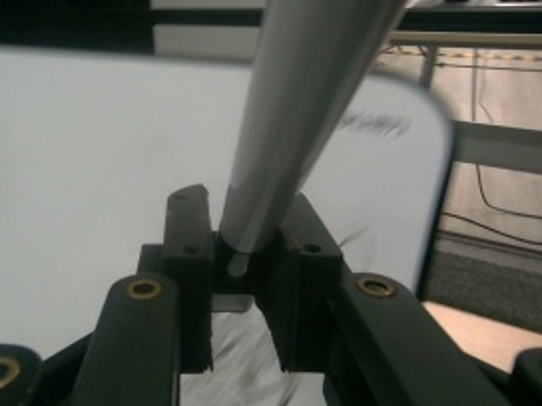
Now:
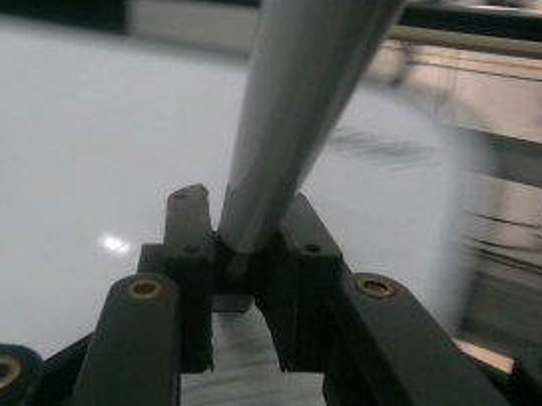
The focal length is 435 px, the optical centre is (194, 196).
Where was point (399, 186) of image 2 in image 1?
[383, 155]
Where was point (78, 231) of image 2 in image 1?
[135, 212]
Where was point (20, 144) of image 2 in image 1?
[84, 150]
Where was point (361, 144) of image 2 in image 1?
[353, 126]
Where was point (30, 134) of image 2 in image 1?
[91, 142]
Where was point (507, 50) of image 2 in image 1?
[526, 45]
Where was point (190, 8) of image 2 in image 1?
[210, 32]
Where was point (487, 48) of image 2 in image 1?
[505, 45]
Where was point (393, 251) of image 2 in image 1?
[381, 204]
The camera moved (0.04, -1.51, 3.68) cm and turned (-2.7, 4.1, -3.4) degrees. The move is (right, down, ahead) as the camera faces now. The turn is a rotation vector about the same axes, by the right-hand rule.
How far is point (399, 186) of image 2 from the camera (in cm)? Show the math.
In image 1: (383, 155)
Lens distortion: small
Without the rotation = (383, 155) rotated by (2.7, -4.1, 3.4) degrees = (351, 146)
Shift in x = 351 - 399 = -48 px
Pixels from centre = 351 - 194 = 157 px
Depth = (focal length * move right - pixels from centre * move ahead) / shift = (435 * 0.04 - 157 * 3.68) / (-48) = (17.4 - 577.76) / (-48) = -560.36 / (-48) = 11.7 cm
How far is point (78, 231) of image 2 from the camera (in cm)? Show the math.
In image 1: (135, 212)
Lens distortion: small
Without the rotation = (135, 212) rotated by (2.7, -4.1, 3.4) degrees = (103, 187)
Shift in y = 187 - 231 = -44 px
Pixels from centre = 187 - 196 = -9 px
Depth = (focal length * move down - pixels from centre * move ahead) / shift = (435 * (-1.51) - (-9) * 3.68) / (-44) = (-656.85 - (-33.12)) / (-44) = -623.73 / (-44) = 14.2 cm
